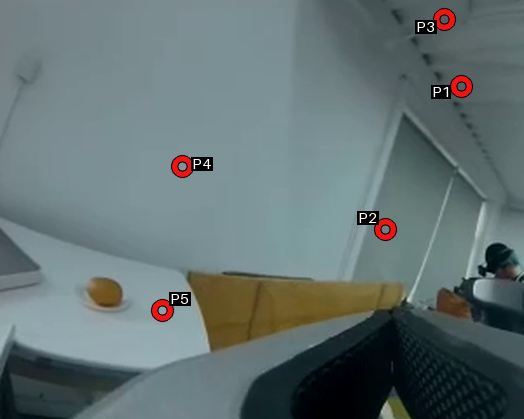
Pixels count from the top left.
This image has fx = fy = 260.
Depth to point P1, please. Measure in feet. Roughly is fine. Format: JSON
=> {"value_ft": 5}
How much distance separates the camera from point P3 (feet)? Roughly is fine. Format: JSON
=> {"value_ft": 4}
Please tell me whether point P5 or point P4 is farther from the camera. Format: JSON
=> {"value": "point P4"}
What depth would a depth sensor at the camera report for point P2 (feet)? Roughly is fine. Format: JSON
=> {"value_ft": 7}
